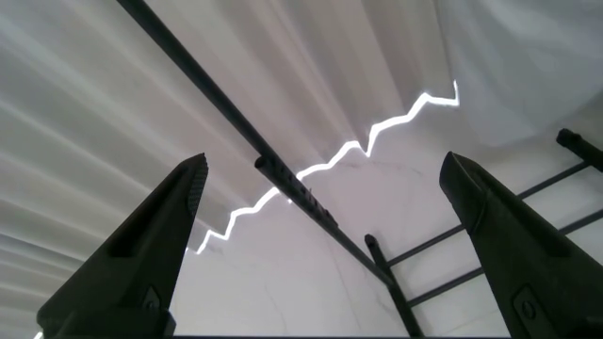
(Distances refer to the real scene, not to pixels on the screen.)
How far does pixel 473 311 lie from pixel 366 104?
32.45 inches

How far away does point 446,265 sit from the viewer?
3.181ft

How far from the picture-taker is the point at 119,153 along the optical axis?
1.081 meters

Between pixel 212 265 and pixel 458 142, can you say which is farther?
pixel 212 265

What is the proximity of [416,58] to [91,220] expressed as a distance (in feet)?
4.789

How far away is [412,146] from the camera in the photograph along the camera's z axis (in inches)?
50.23

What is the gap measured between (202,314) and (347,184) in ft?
2.795

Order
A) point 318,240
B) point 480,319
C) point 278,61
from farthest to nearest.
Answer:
point 318,240, point 278,61, point 480,319

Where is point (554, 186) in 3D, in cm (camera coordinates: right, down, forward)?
(78.9, 4.4, 93.6)

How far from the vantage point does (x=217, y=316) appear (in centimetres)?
129.5

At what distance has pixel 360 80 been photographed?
3.923ft

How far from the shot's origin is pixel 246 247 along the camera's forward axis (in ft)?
4.647

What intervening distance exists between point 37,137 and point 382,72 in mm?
1202

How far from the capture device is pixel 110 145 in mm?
1048

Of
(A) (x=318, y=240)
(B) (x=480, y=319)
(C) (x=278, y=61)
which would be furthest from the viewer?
(A) (x=318, y=240)

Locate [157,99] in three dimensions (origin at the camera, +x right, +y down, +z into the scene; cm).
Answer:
(-45.6, -23.8, 99.0)

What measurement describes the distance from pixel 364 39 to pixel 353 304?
0.926 m

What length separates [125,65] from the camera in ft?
2.915

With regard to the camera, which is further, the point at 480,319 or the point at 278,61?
the point at 278,61

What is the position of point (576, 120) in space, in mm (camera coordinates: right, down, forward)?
(919, -175, 1005)

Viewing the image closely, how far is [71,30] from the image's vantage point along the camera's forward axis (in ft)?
2.599

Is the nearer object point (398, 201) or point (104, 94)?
point (104, 94)

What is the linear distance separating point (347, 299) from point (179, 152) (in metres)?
0.813
